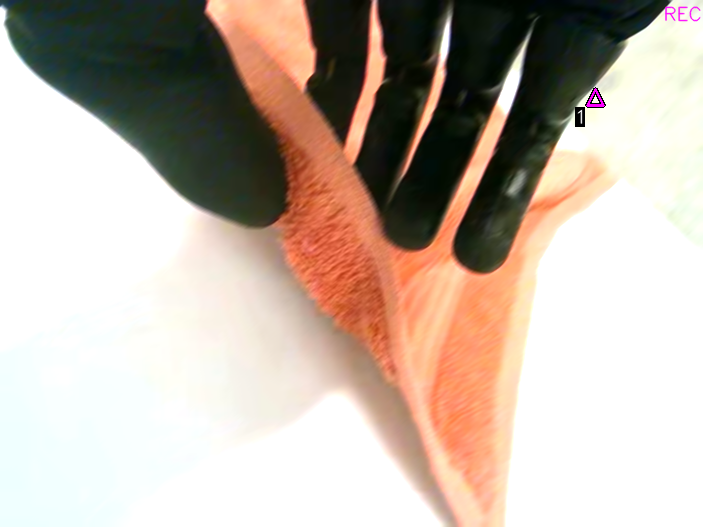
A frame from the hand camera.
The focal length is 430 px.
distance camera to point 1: 58.0 cm
